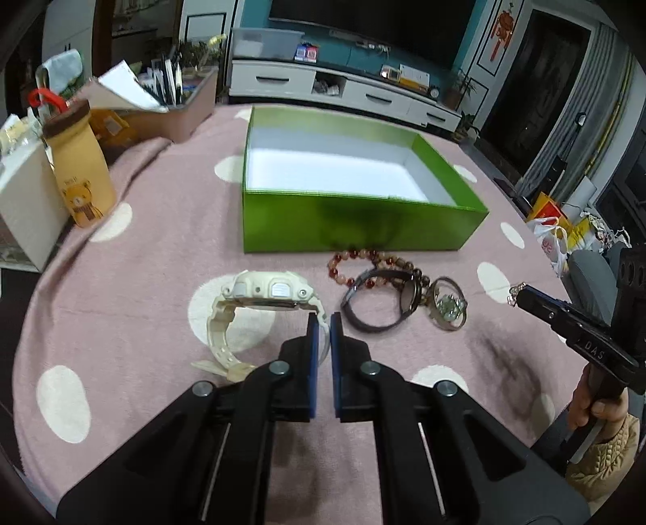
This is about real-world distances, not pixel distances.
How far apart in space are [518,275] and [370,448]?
35.1 centimetres

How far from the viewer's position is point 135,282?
0.177 metres

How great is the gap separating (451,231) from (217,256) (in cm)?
25.6

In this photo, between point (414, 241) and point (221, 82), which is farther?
point (221, 82)

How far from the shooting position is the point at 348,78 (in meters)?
1.498

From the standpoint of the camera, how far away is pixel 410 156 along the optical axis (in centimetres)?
39.7

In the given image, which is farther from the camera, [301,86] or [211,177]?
[301,86]

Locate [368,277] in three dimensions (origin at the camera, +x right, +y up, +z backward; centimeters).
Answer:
(4.1, -1.9, -21.8)

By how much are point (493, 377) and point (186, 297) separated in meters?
0.313

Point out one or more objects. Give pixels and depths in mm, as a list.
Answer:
- cream watch (263, 299): 112 mm
- trinket (515, 293): 175 mm

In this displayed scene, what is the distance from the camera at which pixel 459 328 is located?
8.80 inches

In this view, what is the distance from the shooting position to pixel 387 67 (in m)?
1.649

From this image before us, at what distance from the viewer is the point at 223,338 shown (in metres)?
0.138

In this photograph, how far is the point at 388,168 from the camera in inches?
15.71

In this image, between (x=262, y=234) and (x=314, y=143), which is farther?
(x=314, y=143)

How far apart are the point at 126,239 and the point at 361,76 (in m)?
1.928

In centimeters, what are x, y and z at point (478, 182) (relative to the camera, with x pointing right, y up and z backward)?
(37.9, 17.8, -49.9)

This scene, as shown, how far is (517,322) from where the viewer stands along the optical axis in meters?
0.250
